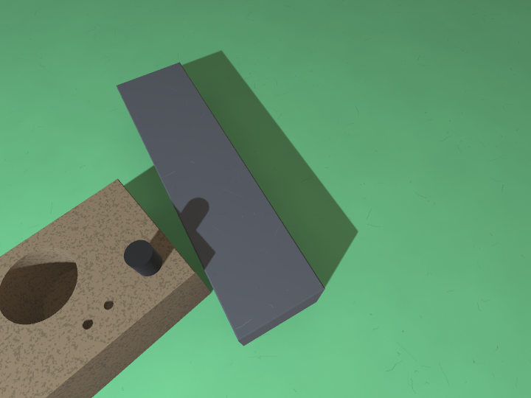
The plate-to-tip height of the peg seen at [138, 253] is 18 mm.
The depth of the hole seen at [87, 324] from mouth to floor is 6 mm.
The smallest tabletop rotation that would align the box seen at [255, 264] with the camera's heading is 28°.
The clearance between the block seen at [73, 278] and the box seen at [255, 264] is 4 mm.
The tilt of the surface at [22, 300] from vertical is 0°.
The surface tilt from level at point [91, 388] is 90°.
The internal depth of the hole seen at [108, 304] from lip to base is 4 mm.
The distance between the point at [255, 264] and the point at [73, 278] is 133 mm.
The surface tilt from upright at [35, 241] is 90°.
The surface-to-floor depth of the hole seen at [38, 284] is 41 mm.
